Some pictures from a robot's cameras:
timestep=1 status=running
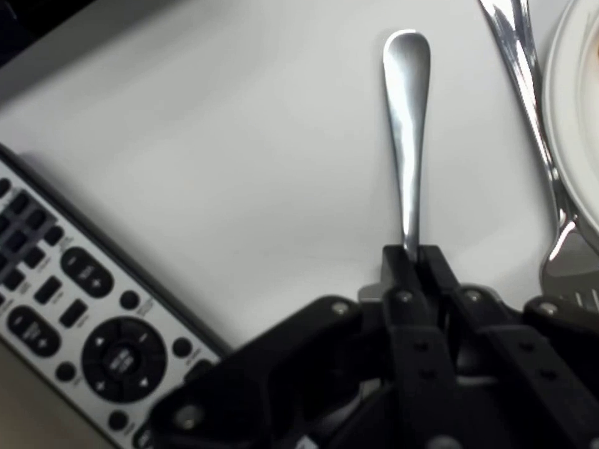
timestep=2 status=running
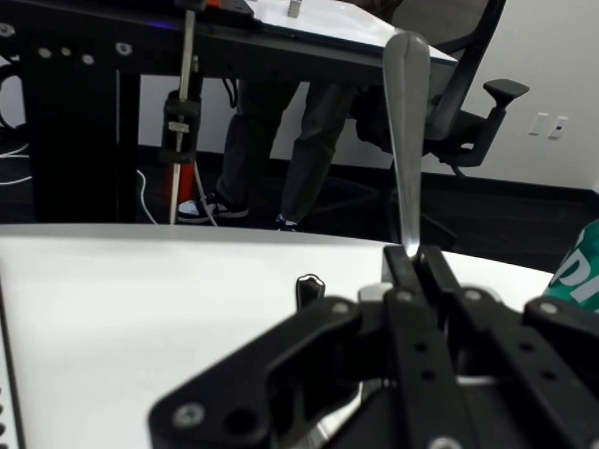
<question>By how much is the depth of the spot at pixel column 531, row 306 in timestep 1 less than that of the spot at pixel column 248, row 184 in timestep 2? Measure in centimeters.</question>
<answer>156.7</answer>
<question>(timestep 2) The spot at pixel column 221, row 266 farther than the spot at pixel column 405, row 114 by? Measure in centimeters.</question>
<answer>17.4</answer>
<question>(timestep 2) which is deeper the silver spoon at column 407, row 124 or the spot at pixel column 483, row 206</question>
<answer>spot at pixel column 483, row 206</answer>
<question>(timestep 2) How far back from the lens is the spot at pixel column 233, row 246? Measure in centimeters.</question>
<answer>36.6</answer>
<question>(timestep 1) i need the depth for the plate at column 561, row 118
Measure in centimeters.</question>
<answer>16.7</answer>
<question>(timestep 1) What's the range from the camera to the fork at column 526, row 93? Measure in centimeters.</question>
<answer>18.0</answer>
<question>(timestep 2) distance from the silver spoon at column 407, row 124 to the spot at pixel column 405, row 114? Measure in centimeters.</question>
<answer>0.4</answer>
